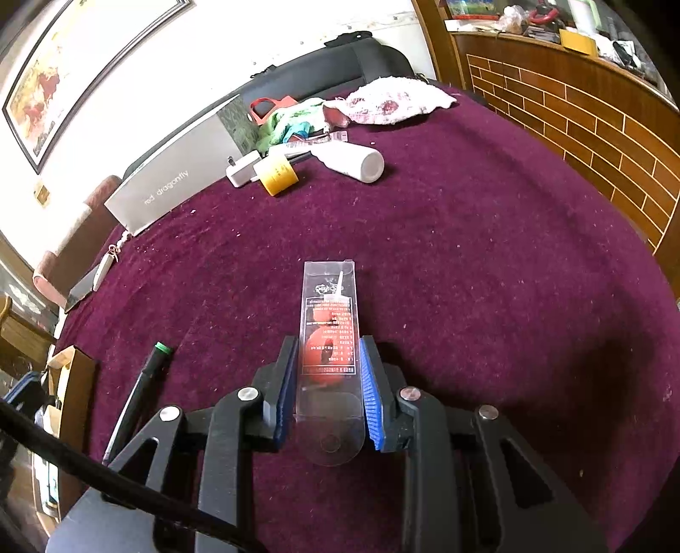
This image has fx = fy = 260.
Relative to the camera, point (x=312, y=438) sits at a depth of 9.3 cm.
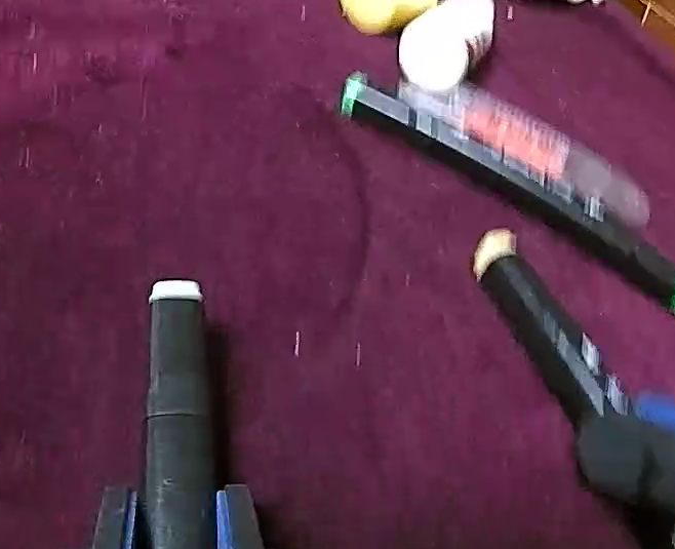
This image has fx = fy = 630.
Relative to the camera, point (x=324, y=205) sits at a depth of 19.6 cm.
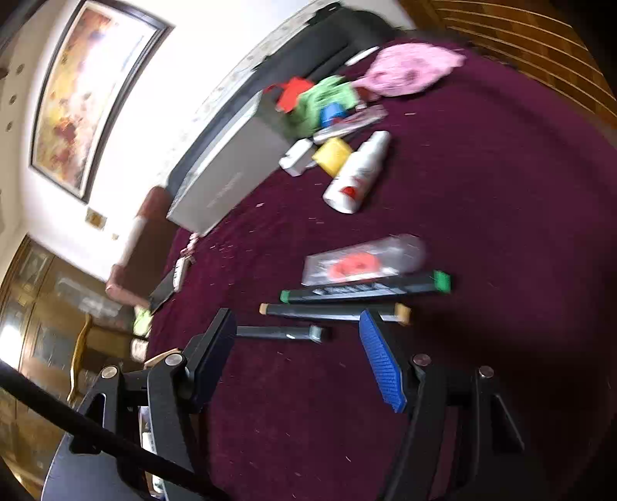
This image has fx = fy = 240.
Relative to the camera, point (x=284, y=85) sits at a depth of 102.6 cm.
